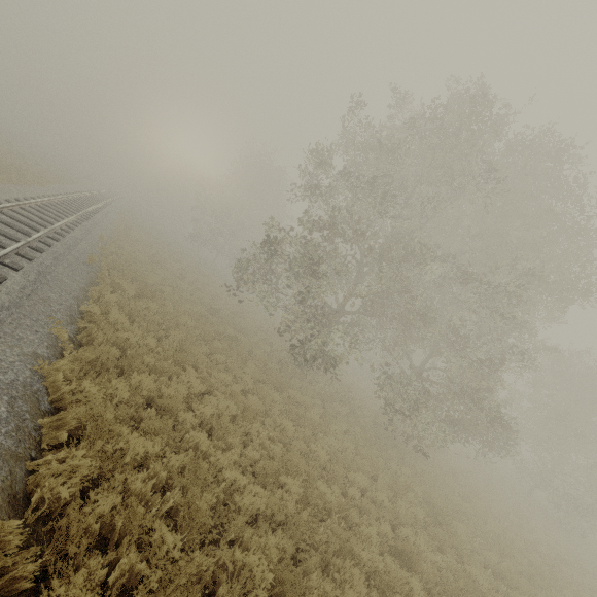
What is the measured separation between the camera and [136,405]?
7092mm

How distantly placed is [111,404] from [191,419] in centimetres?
200

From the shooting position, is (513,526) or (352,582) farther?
(513,526)

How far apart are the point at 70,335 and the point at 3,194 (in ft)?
38.5

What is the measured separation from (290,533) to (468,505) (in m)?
10.8

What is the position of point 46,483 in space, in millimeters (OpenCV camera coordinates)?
(-3150, 2304, 4038)

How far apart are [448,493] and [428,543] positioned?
6030 millimetres

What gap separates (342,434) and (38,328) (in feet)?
34.8

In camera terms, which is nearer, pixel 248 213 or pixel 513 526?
pixel 513 526

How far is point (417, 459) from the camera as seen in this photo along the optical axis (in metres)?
17.1

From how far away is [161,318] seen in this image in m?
12.7

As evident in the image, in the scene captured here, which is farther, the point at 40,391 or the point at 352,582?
the point at 352,582

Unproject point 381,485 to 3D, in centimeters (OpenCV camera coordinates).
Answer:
(260, 592, 1070)

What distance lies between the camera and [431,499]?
12064 mm

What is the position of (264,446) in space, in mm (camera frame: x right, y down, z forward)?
(-936, 3896, 8753)

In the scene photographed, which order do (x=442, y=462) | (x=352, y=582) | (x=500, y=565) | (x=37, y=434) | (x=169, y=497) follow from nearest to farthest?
(x=37, y=434)
(x=169, y=497)
(x=352, y=582)
(x=500, y=565)
(x=442, y=462)

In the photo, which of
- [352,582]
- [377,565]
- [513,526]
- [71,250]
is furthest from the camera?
[513,526]

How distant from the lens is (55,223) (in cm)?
1409

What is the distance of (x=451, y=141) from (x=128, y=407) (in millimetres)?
15059

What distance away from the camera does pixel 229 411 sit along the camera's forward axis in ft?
29.6
